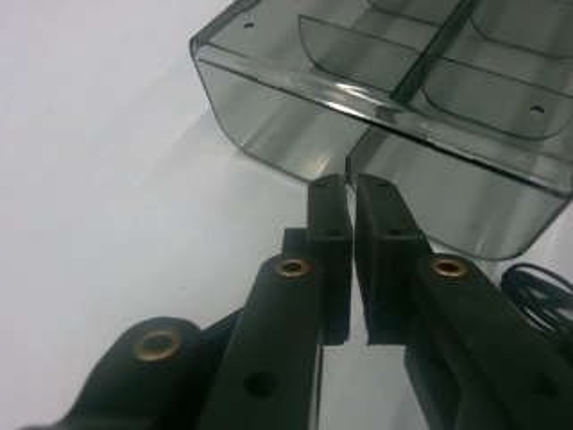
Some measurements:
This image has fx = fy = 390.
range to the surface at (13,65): 22.9 cm
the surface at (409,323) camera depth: 7.6 cm
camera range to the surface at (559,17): 18.5 cm
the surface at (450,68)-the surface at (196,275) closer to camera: the surface at (196,275)
